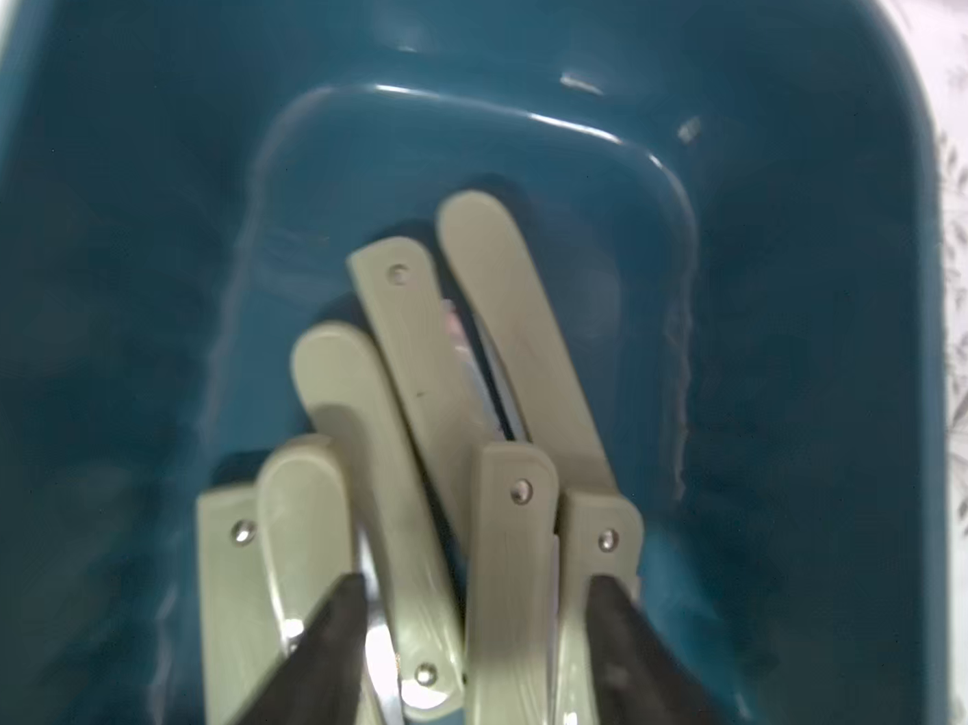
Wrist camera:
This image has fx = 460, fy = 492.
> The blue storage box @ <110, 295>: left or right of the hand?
left
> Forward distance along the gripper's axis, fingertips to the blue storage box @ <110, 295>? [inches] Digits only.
0.8
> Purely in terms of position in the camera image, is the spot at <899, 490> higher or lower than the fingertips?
higher
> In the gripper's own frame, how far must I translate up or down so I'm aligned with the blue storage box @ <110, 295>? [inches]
up by 2.2
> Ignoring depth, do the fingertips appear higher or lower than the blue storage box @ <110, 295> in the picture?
lower
